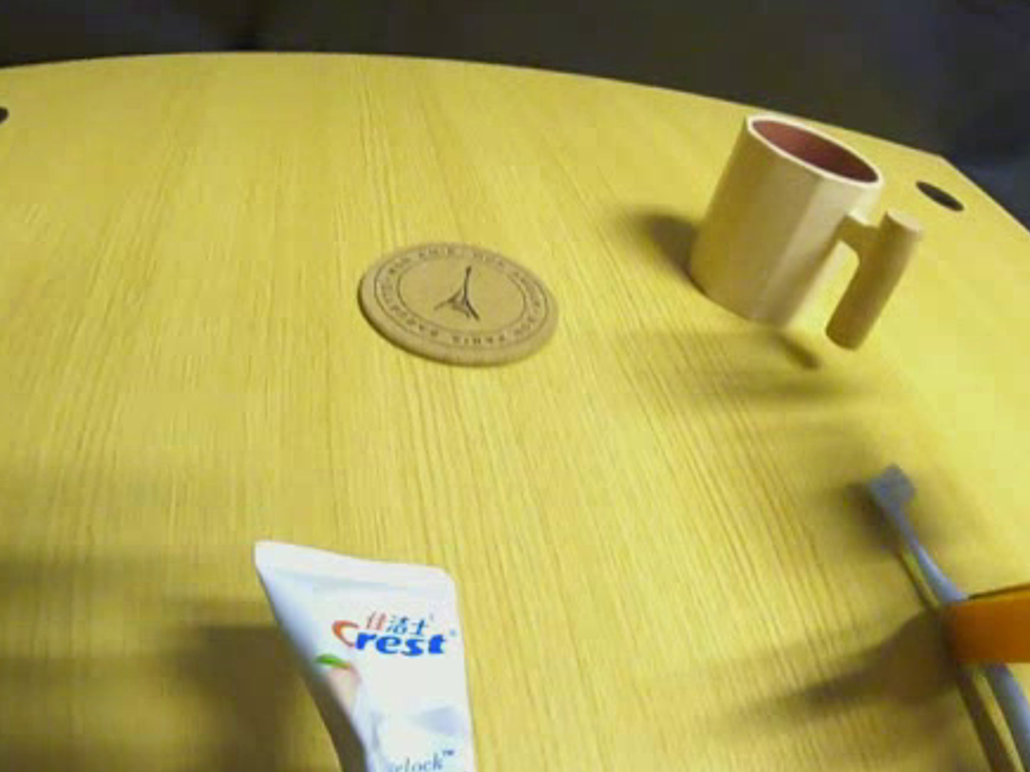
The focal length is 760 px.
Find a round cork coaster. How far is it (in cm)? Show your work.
Location: (453, 299)
Edges: (360, 284), (553, 322)
Size in pixels = √((553 - 360)² + (322 - 284)²) = 197 px
Real size ≈ 9.0 cm
Depth = focal length · real size / size in pixels = 760 · 9.0 / 197 = 34.7 cm
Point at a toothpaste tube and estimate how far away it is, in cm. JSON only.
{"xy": [368, 612], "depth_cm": 14.1}
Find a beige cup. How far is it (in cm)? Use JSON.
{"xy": [789, 216], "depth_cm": 31.8}
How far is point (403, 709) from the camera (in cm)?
13.3
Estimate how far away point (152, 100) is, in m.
0.453
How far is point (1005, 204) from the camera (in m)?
0.696
